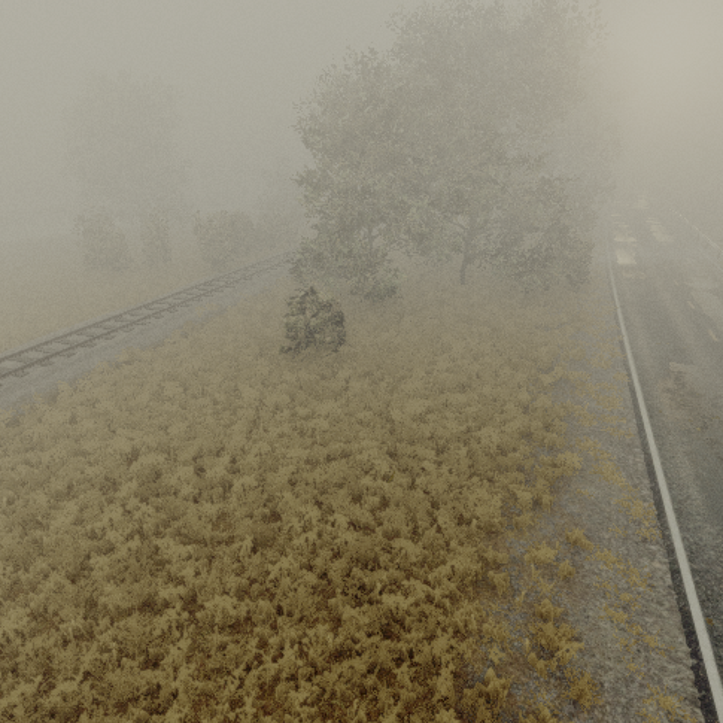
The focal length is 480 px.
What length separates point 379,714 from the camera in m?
7.73

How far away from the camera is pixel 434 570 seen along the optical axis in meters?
9.97

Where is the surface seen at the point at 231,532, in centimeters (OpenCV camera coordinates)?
(-295, 389, 1086)

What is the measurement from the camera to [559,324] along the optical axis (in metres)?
24.4

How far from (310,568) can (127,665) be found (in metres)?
3.76

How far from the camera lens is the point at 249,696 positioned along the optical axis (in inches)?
305

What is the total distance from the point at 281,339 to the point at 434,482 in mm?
11692

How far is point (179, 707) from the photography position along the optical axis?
7477 mm

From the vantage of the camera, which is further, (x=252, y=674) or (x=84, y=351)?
(x=84, y=351)

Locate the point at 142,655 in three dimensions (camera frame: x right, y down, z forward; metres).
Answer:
(-3.96, 5.30, 8.64)

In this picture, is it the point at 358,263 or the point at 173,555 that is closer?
the point at 173,555

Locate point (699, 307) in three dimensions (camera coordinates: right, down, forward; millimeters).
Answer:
(18199, -2899, 25670)

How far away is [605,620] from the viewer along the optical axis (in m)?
9.01

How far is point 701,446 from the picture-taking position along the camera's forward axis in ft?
45.4

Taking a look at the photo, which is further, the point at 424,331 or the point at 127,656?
the point at 424,331

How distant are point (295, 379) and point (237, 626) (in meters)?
10.3

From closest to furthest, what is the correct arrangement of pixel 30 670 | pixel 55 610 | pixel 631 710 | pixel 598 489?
pixel 631 710 → pixel 30 670 → pixel 55 610 → pixel 598 489

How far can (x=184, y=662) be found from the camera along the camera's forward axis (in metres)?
8.00

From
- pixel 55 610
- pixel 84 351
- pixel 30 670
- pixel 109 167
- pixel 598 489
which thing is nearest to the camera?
pixel 30 670

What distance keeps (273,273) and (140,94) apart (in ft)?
76.6

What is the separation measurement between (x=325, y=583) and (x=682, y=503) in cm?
885
